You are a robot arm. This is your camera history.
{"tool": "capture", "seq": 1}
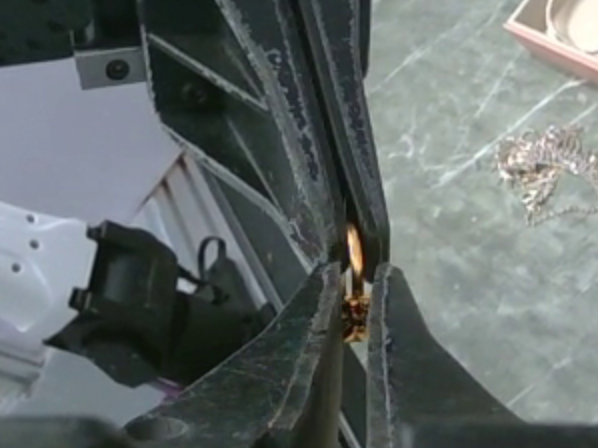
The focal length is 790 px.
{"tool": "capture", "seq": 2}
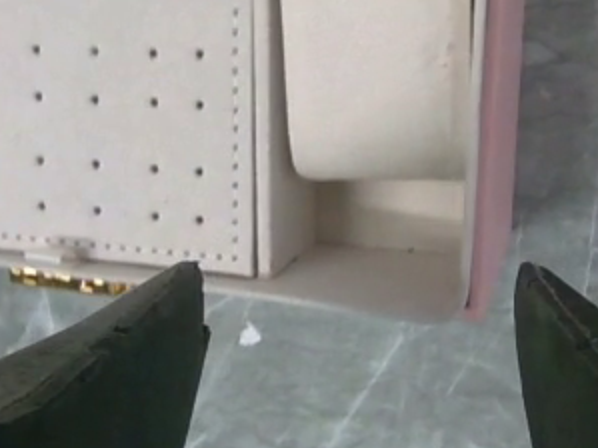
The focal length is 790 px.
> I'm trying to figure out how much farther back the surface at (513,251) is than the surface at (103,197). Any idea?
48 millimetres.
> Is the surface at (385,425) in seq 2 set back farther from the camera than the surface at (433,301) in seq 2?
Yes.
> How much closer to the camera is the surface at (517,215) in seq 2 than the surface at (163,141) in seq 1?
579 millimetres.
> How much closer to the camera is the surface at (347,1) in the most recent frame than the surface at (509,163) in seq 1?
306 millimetres.
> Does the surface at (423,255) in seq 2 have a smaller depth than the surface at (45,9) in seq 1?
Yes.
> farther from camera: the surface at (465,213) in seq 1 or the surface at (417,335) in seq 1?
The surface at (465,213) in seq 1.
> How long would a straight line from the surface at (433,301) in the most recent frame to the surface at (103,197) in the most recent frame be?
87 millimetres.
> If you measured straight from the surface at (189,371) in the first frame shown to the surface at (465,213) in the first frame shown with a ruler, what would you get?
219 millimetres.
